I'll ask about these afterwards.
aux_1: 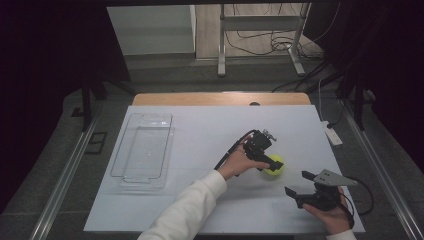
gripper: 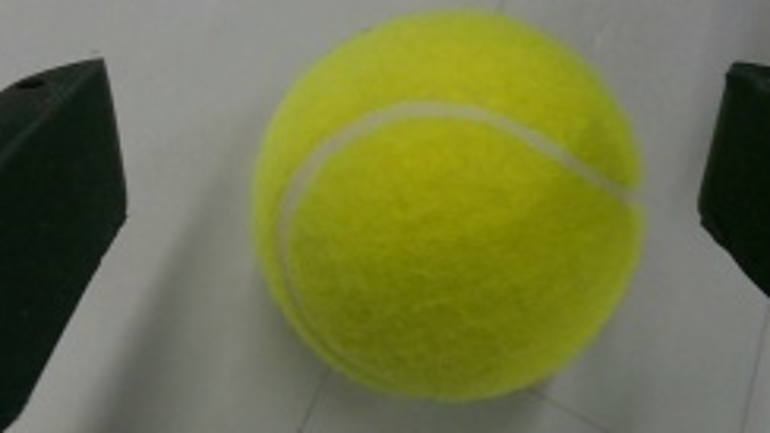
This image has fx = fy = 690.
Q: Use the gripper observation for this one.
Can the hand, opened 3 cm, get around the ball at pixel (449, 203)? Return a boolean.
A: False
